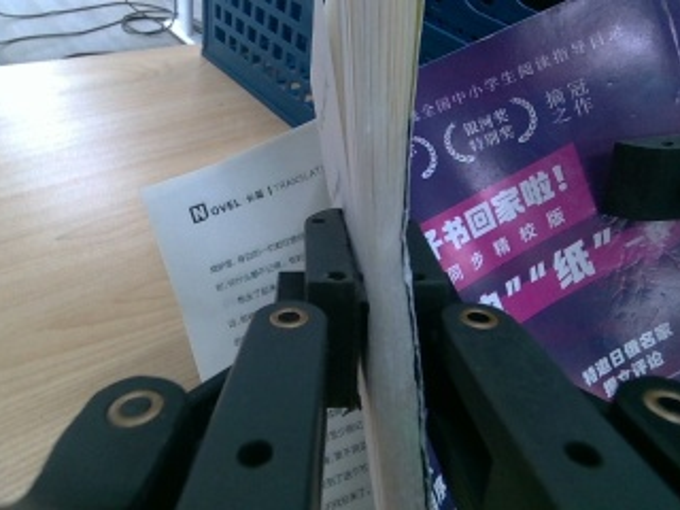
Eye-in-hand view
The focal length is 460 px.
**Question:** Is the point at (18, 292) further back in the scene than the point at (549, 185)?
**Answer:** yep

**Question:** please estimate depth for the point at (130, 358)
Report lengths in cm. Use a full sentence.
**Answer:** In this image, the depth of the point at (130, 358) is roughly 20.3 centimetres.

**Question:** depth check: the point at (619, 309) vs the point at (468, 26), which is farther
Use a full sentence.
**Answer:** In terms of distance to the camera, between the point at (619, 309) and the point at (468, 26) the larger belongs to the point at (468, 26).

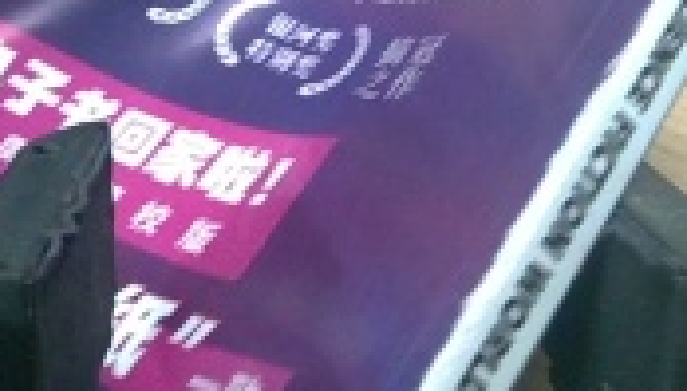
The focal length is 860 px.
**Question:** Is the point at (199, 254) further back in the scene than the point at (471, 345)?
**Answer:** yep

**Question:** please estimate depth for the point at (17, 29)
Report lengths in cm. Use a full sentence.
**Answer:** In this image, the depth of the point at (17, 29) is roughly 13.9 centimetres.

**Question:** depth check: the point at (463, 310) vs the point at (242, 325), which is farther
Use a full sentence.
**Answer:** In terms of distance to the camera, between the point at (463, 310) and the point at (242, 325) the larger belongs to the point at (242, 325).

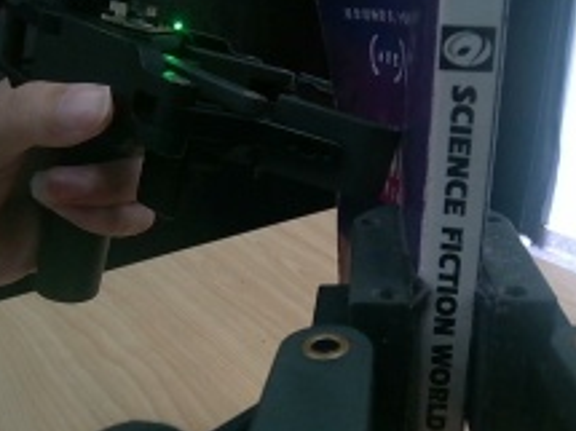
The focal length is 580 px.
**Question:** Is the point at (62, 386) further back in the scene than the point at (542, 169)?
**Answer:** nope

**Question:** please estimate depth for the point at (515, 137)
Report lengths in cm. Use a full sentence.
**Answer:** In this image, the depth of the point at (515, 137) is roughly 143.0 centimetres.

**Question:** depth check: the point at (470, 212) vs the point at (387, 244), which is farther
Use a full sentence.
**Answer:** In terms of distance to the camera, between the point at (470, 212) and the point at (387, 244) the larger belongs to the point at (387, 244).

